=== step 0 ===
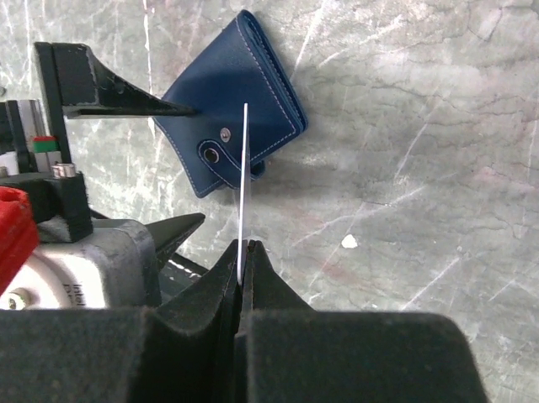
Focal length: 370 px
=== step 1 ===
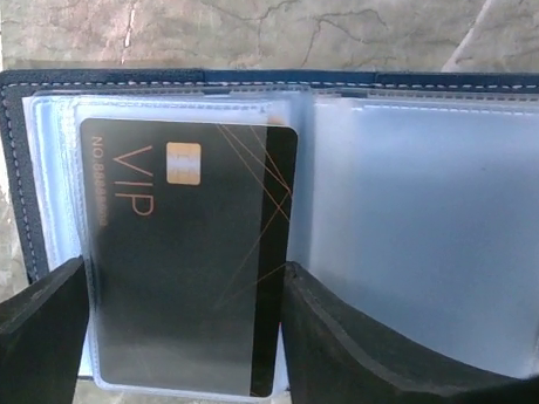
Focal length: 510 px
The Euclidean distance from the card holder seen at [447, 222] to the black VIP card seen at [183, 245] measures 68 mm.
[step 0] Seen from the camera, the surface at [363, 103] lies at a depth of 188 mm.
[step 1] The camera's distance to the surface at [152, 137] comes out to 127 mm.
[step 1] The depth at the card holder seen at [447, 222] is 133 mm.
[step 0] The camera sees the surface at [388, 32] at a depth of 171 mm.
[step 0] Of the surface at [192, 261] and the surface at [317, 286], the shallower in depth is the surface at [317, 286].
